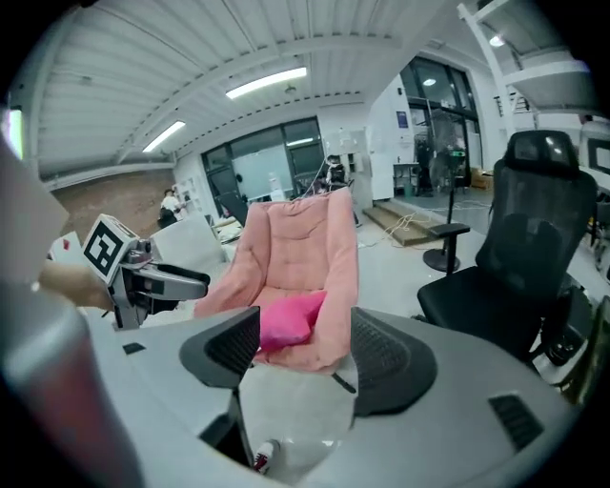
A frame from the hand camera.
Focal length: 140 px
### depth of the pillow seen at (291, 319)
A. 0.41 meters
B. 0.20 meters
A

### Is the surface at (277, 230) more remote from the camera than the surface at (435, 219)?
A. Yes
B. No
B

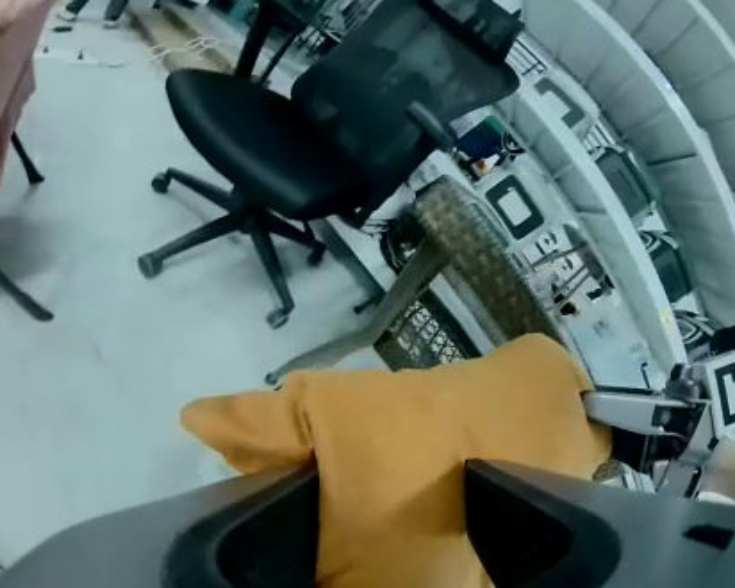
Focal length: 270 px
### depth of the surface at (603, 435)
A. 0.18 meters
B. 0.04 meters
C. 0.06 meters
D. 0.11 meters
A

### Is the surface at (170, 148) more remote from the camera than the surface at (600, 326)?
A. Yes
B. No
B

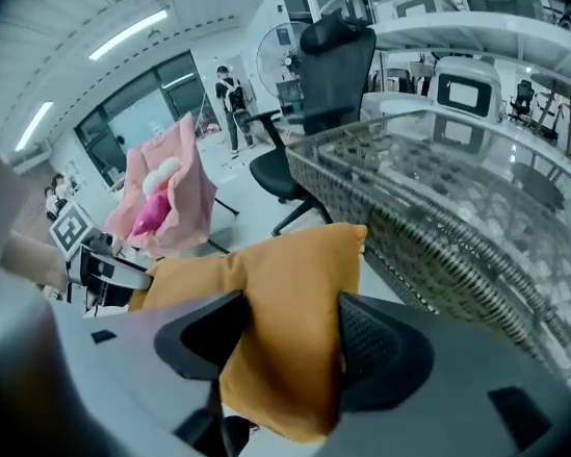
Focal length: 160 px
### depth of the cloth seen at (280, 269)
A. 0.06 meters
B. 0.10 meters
B

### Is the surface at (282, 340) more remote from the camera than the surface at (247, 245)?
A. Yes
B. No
B

